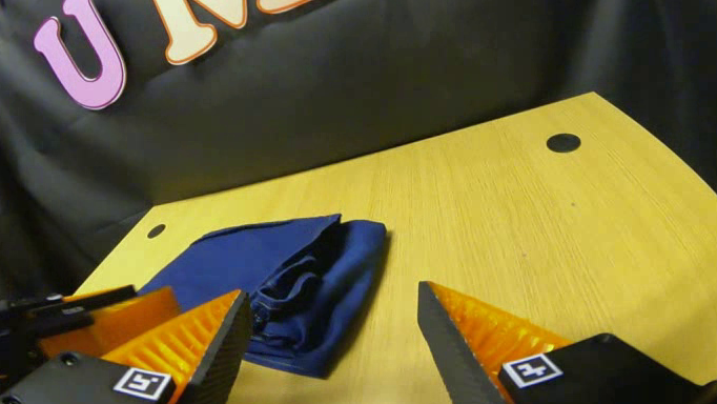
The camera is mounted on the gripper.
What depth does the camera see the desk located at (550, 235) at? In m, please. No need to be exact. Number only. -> 0.34
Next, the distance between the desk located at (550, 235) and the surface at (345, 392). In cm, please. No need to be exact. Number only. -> 28
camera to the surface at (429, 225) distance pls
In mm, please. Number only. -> 435
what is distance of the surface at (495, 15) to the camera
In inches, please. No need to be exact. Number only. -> 19
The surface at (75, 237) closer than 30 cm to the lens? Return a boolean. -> false
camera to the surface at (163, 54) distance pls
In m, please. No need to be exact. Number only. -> 0.51
